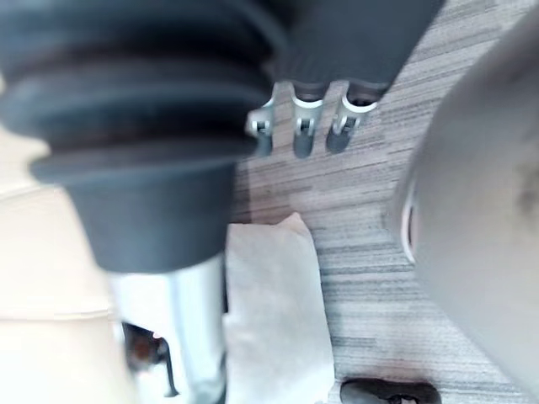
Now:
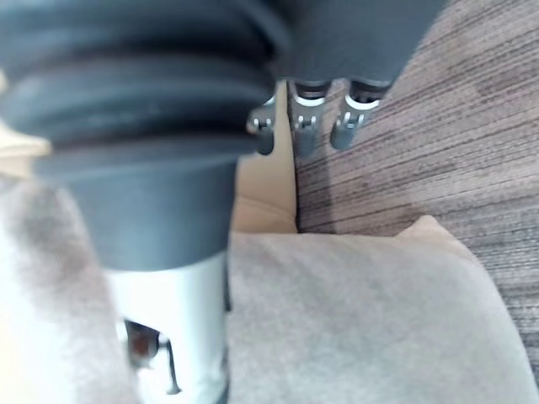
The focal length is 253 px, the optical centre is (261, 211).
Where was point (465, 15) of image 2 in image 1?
[333, 99]
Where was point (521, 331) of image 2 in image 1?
[329, 271]
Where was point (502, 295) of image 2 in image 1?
[323, 255]
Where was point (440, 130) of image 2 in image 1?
[310, 166]
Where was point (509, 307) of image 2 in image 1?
[325, 261]
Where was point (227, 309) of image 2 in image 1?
on the gripper
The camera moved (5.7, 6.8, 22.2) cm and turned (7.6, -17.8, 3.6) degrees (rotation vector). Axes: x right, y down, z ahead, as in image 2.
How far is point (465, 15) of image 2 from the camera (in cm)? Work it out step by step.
Match in image 1: (333, 99)
Lens distortion: too large to triangulate
Depth ≈ 35.4 cm
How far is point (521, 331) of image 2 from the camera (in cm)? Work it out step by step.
Match in image 1: (329, 271)
Lens distortion: too large to triangulate
Depth ≈ 25.7 cm
